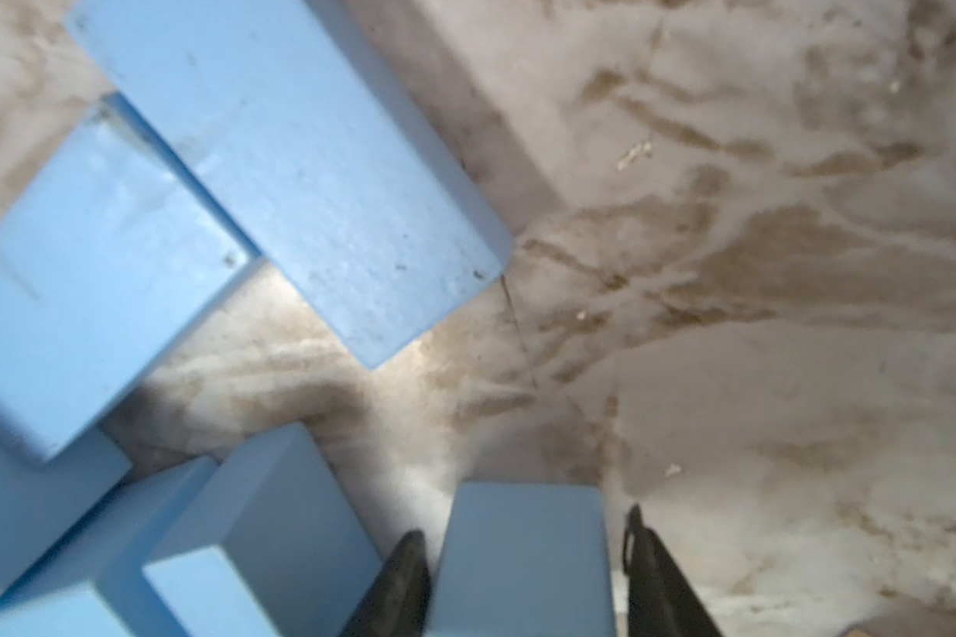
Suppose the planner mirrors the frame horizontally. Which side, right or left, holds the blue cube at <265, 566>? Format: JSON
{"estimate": "right"}
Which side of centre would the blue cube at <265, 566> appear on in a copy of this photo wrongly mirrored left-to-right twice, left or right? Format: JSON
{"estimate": "left"}
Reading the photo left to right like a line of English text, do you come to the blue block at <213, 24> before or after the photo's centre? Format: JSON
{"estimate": "before"}
